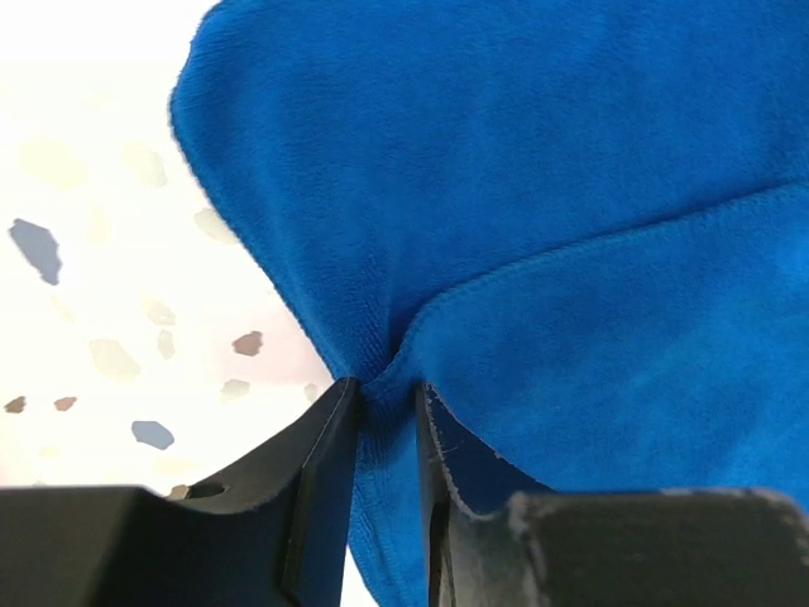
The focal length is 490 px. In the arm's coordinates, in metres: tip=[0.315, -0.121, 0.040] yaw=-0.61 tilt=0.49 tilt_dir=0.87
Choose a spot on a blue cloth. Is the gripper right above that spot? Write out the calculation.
Blue cloth: pixel (531, 228)
Where the gripper would land: (385, 372)
Gap right in the picture ≈ 0.048 m
Gap up in the picture ≈ 0.043 m
Picture right, in the arm's axes = (cos(yaw), sin(yaw)) = (cos(-0.61), sin(-0.61)) = (0.820, -0.573)
Picture up, in the arm's axes = (-sin(yaw), cos(yaw)) = (0.573, 0.820)
Move = gap right × picture right + gap up × picture up = 0.048 × (0.820, -0.573) + 0.043 × (0.573, 0.820) = (0.064, 0.008) m
New position = tip + move = (0.315, -0.121) + (0.064, 0.008) = (0.379, -0.113) m
Length of the move = √(0.064² + 0.008²) = 0.064 m
Lined up (within 0.02 m)? 0.064 ≥ 0.02, so no
